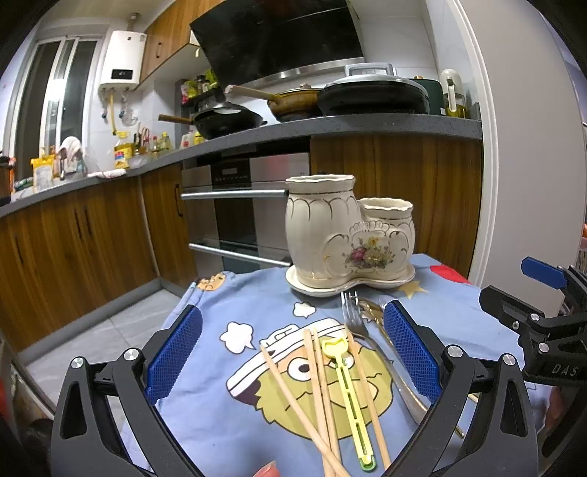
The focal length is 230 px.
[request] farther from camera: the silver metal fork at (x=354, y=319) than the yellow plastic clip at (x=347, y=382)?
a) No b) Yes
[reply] b
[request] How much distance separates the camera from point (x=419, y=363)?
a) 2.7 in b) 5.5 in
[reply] a
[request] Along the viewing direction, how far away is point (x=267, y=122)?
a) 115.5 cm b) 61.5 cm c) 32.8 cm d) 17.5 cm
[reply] a
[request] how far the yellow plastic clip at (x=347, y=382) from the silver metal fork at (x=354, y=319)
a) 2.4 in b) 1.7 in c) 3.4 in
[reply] c
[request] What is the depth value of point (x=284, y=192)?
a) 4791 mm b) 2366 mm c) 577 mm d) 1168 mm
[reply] c
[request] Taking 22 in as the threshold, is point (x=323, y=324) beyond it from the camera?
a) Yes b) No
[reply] b
